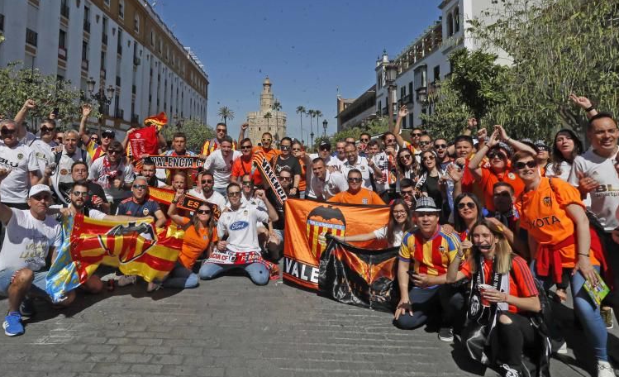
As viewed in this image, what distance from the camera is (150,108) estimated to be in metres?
46.1

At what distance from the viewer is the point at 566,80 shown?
10.9m

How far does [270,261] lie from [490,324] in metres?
4.20

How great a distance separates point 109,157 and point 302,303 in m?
4.25

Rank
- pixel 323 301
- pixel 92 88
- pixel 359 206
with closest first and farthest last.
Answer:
1. pixel 323 301
2. pixel 359 206
3. pixel 92 88

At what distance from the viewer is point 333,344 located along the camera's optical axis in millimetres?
4032

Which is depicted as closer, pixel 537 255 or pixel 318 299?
pixel 537 255

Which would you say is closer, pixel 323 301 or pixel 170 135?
pixel 323 301

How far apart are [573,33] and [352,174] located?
9.30m

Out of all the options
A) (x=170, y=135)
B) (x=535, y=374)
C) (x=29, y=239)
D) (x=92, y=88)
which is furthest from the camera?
(x=170, y=135)

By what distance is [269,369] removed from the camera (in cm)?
347

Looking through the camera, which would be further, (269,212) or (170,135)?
(170,135)

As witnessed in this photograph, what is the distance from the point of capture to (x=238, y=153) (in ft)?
27.7

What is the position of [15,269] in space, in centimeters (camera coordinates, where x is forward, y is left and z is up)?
(415, 310, -86)

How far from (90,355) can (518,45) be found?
1307 cm

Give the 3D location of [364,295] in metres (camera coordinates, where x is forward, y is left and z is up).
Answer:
(5.14, -0.67, -1.31)

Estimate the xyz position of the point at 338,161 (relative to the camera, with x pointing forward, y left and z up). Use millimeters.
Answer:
(8265, -570, 555)

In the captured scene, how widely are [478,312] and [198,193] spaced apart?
460 cm

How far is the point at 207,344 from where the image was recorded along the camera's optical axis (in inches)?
152

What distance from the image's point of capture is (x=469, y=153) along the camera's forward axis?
264 inches

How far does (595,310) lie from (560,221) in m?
0.76

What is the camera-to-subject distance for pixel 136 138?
8819 millimetres

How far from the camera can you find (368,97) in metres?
65.9
